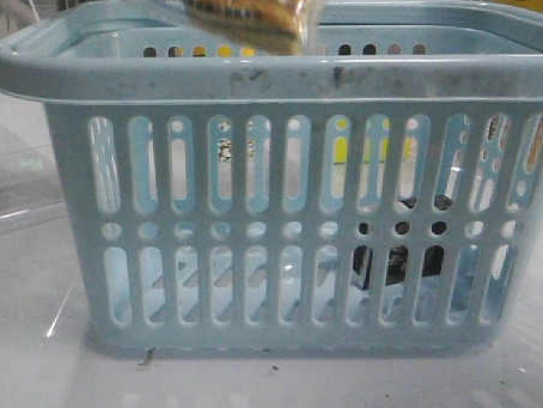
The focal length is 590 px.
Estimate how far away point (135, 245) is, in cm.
31.4
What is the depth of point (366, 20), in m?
0.456
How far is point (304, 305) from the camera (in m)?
0.332
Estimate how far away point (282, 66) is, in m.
0.252
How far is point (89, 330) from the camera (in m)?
0.381
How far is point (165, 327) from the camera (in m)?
0.339
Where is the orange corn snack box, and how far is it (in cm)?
(535, 151), 29.3 cm
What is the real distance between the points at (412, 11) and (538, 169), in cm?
20.7
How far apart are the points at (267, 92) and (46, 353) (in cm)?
21.8
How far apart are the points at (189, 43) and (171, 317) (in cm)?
22.5
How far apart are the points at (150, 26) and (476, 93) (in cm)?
28.1
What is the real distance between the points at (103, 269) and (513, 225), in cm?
22.2
